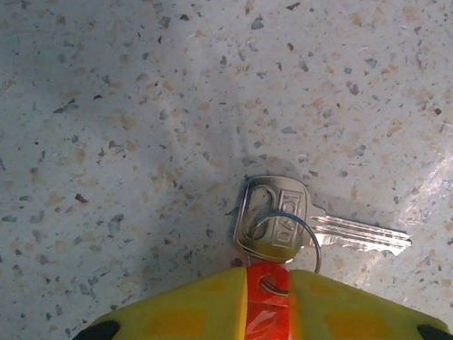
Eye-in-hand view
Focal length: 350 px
How much do I need to move up or down, in my own frame, to center the gripper on the red tag? down: 0.012 m
For the gripper to line up with the key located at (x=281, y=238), what vertical move in the gripper's frame is needed? up: 0.006 m
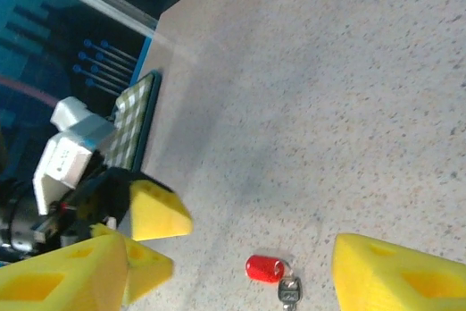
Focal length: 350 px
How much do I need to move up or down, in my own frame, to center the gripper on the red plastic key tag? down: 0.195 m
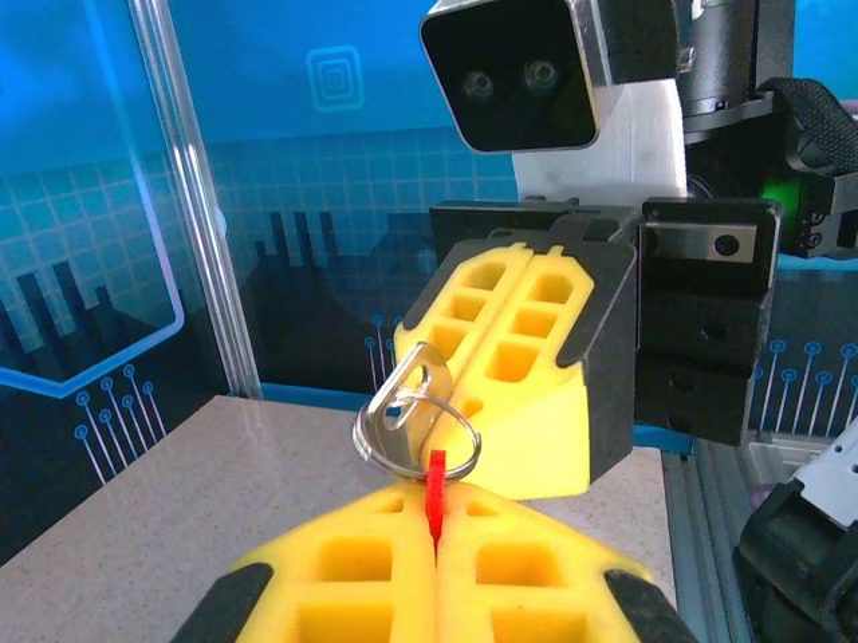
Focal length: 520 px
How much do I need to move up or down, in my own frame, to center the gripper on the red tag? up: 0.009 m
